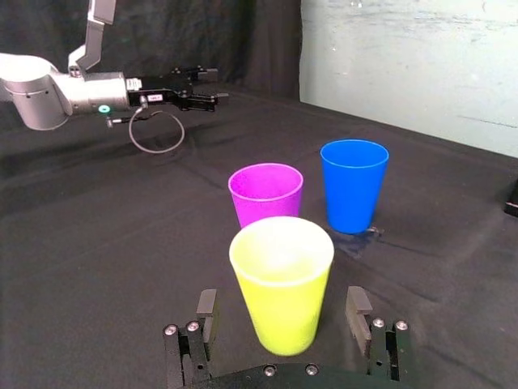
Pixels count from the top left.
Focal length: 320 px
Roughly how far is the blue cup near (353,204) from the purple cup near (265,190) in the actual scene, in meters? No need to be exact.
0.09 m
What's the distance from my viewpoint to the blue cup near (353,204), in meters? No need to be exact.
0.31 m
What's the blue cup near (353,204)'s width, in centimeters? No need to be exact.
5 cm
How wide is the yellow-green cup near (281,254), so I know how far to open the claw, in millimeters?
54 mm
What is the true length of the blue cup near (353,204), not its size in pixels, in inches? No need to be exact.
4 in
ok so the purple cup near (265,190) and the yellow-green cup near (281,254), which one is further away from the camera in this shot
the purple cup
